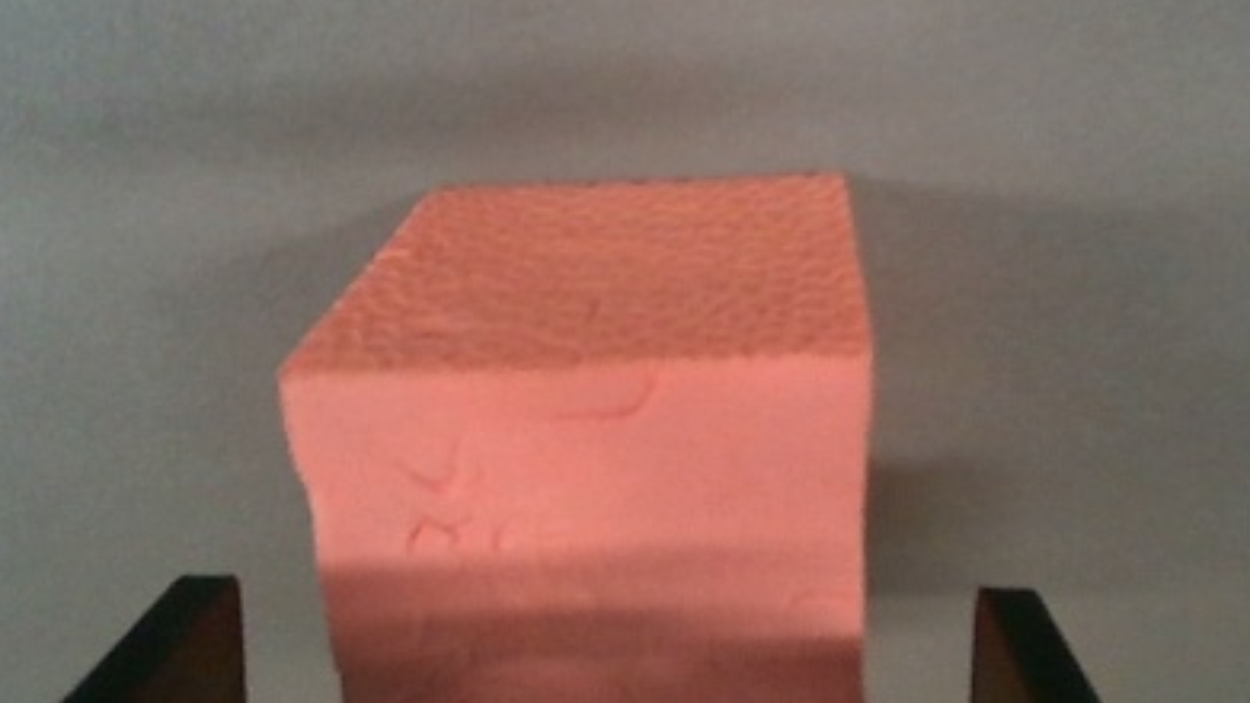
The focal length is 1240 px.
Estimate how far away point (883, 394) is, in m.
0.180
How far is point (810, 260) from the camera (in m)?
0.139
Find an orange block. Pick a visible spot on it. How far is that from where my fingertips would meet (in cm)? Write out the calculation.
Where the fingertips would meet: pixel (610, 657), depth ~ 16.4 cm
Orange block: pixel (593, 477), depth ~ 11.9 cm
Forward = object depth - fingertip depth = 11.9 - 16.4 = -4.5 cm
Right of the fingertips ~ 0.1 cm
Down from the fingertips ~ -3.5 cm
Distance = sqrt(forward**2 + right**2 + down**2) = sqrt((-4.5)**2 + 0.1**2 + (-3.5)**2) = 5.7 cm
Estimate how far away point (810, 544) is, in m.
0.119
